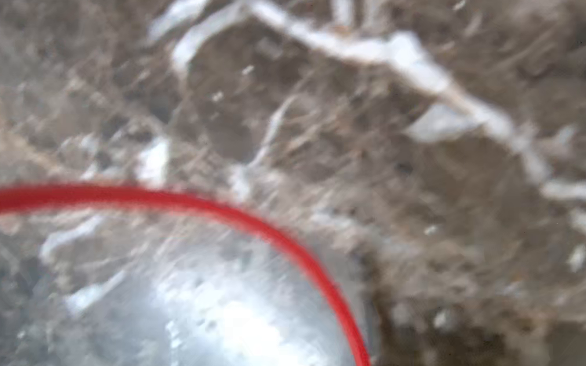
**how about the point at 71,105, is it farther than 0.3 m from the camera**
no

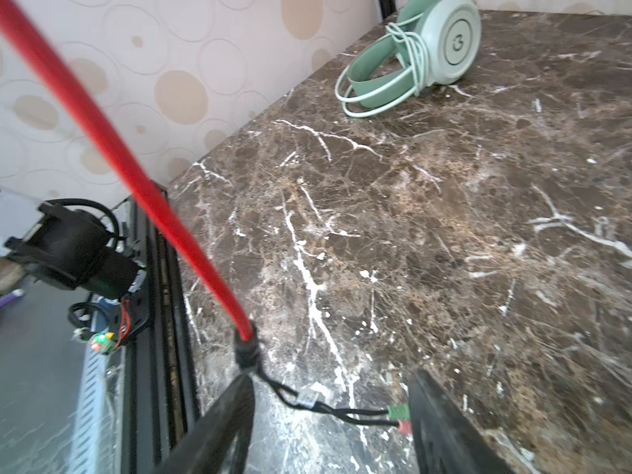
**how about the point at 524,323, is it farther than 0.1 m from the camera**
yes

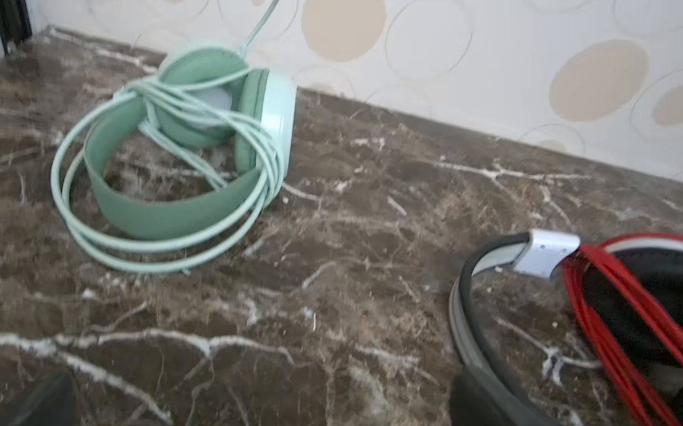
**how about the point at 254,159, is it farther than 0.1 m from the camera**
yes

